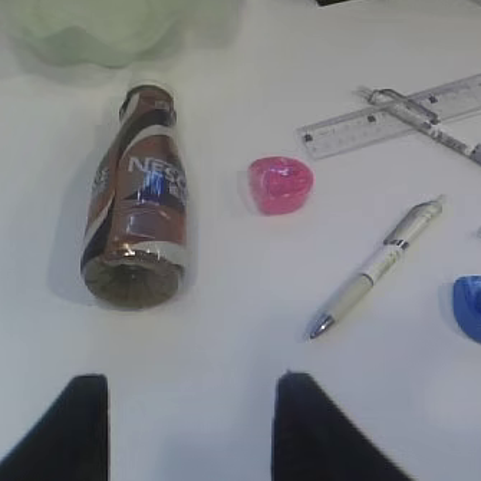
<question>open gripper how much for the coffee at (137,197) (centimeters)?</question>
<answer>About 5.6 centimeters</answer>
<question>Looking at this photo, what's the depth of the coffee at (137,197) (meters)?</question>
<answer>About 0.390 meters</answer>
